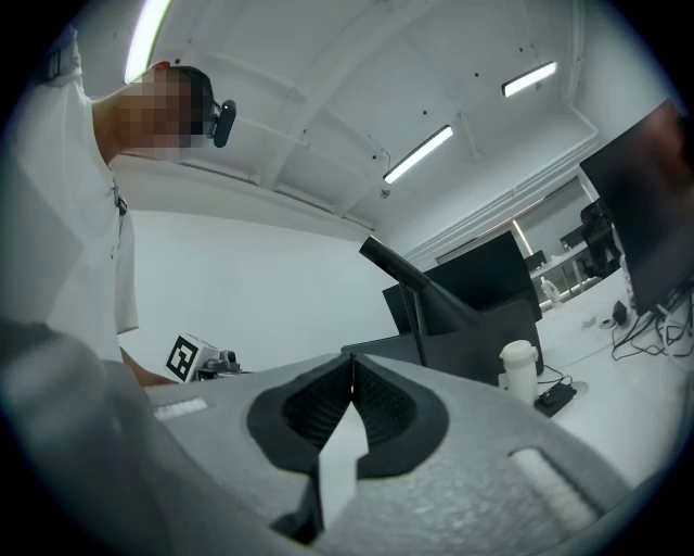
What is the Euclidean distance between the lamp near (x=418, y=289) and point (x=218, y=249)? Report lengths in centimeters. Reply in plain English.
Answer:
Going straight from the lamp near (x=418, y=289) to point (x=218, y=249) covers 177.9 centimeters.
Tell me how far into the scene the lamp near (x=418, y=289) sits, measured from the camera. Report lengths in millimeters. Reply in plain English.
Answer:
The lamp near (x=418, y=289) sits 317 millimeters from the camera.
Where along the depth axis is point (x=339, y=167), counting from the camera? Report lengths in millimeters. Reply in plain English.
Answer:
Seen from the camera, point (x=339, y=167) lies at a depth of 2500 millimeters.
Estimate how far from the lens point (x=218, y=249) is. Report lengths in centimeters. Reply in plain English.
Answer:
In camera coordinates, point (x=218, y=249) has a depth of 134.5 centimeters.
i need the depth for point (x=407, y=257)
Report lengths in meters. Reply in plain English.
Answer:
The camera sees point (x=407, y=257) at a depth of 3.415 meters.
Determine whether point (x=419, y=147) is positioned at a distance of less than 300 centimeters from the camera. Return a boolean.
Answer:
true
